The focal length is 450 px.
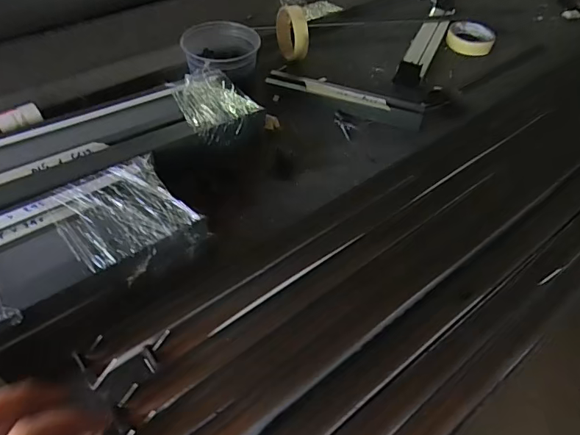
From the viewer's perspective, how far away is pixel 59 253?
0.421 m

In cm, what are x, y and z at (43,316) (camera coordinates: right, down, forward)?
(-21.8, 8.7, 39.5)

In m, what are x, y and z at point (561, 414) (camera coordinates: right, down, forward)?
(0.919, 0.669, 1.503)

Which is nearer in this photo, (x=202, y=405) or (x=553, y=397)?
(x=202, y=405)

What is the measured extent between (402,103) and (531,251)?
30.0 cm

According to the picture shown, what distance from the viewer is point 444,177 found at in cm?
58.5

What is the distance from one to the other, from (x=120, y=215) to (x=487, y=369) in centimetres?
39.4

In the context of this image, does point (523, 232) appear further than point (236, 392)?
Yes

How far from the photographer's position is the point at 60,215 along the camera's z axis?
455 millimetres

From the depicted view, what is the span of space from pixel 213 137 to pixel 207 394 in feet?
1.028

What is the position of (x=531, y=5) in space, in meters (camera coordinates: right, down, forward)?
(0.568, -0.499, 1.056)

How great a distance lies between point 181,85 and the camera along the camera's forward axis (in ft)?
1.995

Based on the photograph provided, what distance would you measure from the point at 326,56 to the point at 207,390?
24.51 inches

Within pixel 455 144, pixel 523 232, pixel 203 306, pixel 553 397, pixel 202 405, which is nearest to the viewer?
pixel 202 405

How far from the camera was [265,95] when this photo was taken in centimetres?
72.3

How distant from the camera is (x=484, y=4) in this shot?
3.419 ft

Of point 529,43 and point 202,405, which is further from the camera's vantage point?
point 529,43

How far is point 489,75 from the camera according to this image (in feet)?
2.626

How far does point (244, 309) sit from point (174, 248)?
0.093m

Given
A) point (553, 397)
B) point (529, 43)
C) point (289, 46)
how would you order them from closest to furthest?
1. point (289, 46)
2. point (529, 43)
3. point (553, 397)

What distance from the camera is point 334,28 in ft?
2.871

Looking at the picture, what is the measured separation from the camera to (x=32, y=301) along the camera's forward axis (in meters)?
0.392

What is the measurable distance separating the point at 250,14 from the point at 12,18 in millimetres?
915
